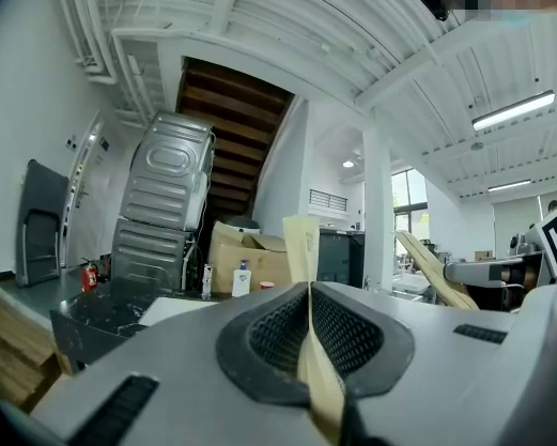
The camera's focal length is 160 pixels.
The actual distance between the surface at [449, 216] and the surface at [169, 292] is close to 6.1 meters.
Between the surface at [256, 154] and the surface at [242, 183], the greater distance from the camera belongs to the surface at [242, 183].
Between the surface at [321, 66] and the surface at [242, 183], the distance is 1.9 meters.
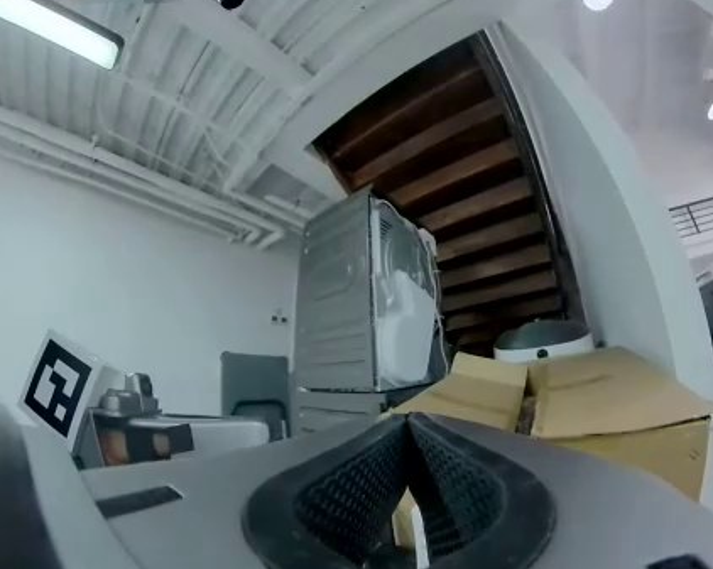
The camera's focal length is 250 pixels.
The actual distance between the surface at [372, 63] and the surface at [347, 195] is close to 1.0 meters.
Between the surface at [526, 247] and the surface at [326, 240], the greater distance from the camera belongs to the surface at [526, 247].
Between the surface at [326, 240] and the surface at [337, 346], the distance is 0.5 meters.
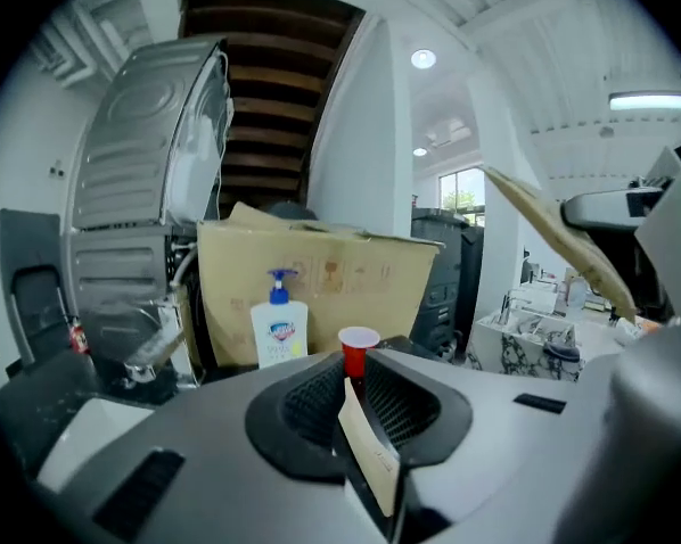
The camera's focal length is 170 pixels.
The actual distance between the surface at [289, 246] and the surface at [486, 280] is close to 1.3 meters.
Between the surface at [480, 318] and the surface at [380, 212], the greater distance from the camera belongs to the surface at [480, 318].
Between the surface at [380, 212] and the surface at [398, 261], the distance is 0.4 meters.
